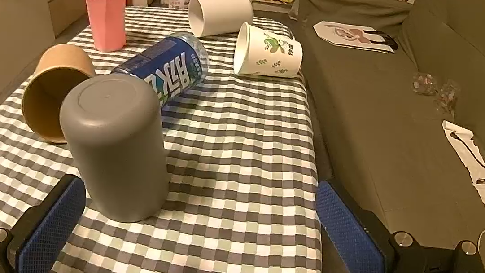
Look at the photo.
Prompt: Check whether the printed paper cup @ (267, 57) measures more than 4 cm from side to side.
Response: Yes

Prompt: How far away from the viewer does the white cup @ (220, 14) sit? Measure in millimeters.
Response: 447

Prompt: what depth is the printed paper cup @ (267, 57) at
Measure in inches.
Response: 13.5

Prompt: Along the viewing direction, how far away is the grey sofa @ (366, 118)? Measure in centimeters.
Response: 62.3

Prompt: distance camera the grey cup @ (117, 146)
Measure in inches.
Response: 6.2

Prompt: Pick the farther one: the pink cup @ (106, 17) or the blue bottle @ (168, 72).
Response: pink cup

